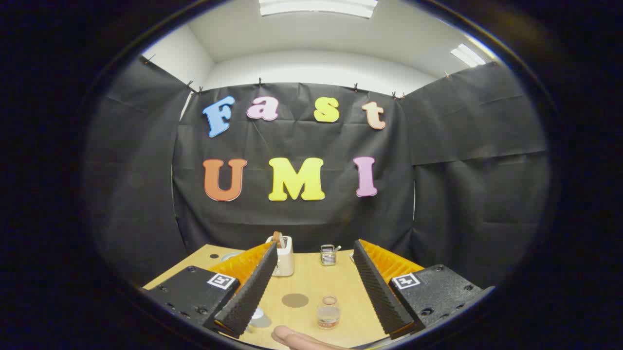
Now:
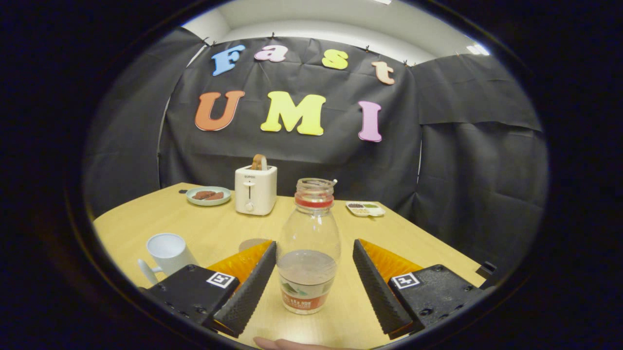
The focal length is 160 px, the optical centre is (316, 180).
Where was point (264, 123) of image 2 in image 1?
[270, 193]
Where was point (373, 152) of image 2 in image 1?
[370, 202]
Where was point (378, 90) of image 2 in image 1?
[371, 139]
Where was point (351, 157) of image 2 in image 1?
[351, 213]
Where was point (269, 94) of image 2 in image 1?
[270, 162]
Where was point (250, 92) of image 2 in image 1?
[252, 160]
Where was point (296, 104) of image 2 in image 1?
[296, 171]
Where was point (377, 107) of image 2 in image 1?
[371, 160]
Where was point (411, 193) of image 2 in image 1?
[408, 229]
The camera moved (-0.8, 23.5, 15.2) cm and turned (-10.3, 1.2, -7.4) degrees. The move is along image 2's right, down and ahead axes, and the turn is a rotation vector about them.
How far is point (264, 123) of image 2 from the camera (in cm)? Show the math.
Match in image 1: (270, 193)
Lens distortion: too large to triangulate
Depth ≈ 79.1 cm
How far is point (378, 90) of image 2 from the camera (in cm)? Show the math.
Match in image 1: (371, 139)
Lens distortion: too large to triangulate
Depth ≈ 85.8 cm
